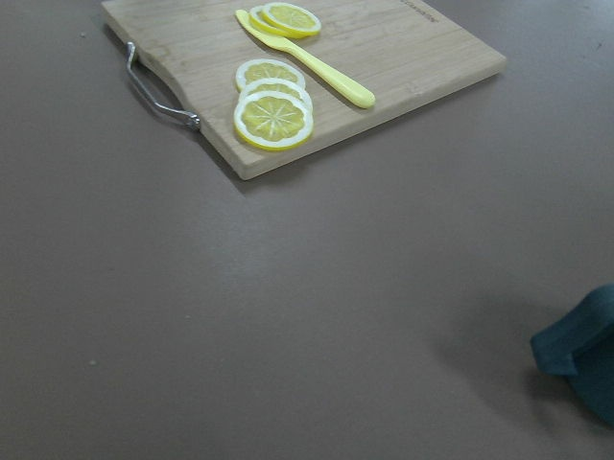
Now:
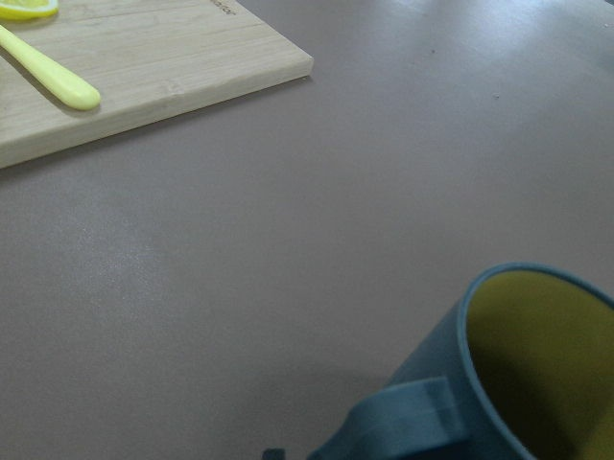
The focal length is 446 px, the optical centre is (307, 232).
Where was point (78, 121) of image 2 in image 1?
[363, 116]
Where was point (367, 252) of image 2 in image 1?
[576, 220]
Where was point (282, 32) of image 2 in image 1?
[470, 33]
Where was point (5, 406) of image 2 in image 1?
[374, 300]
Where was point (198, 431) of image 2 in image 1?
[488, 328]
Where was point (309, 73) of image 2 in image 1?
[501, 71]
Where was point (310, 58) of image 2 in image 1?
[504, 59]
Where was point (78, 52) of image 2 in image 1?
[343, 62]
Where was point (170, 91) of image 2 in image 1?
[413, 91]
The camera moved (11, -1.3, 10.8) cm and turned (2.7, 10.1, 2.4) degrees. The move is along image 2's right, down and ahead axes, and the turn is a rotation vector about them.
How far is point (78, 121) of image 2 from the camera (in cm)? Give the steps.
Same point in image 1: (363, 116)
Lens distortion: small
With the camera's turn undone = (363, 116) rotated by (-2.7, -10.1, -2.4) degrees = (280, 138)
Disparity in x = 280 - 78 = 202 px
Pixels from centre = 280 - 307 = -27 px
Depth = (focal length * move right - pixels from centre * move ahead) / disparity = (446 * 11 - (-27) * 10.8) / 202 = (4906 - (-291.6)) / 202 = 5197.6 / 202 = 25.7 cm
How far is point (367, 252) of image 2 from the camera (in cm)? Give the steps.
Same point in image 1: (576, 220)
Lens distortion: small
With the camera's turn undone = (576, 220) rotated by (-2.7, -10.1, -2.4) degrees = (478, 232)
Disparity in x = 478 - 367 = 111 px
Pixels from centre = 478 - 307 = 171 px
Depth = (focal length * move right - pixels from centre * move ahead) / disparity = (446 * 11 - 171 * 10.8) / 111 = (4906 - 1846.8) / 111 = 3059.2 / 111 = 27.6 cm
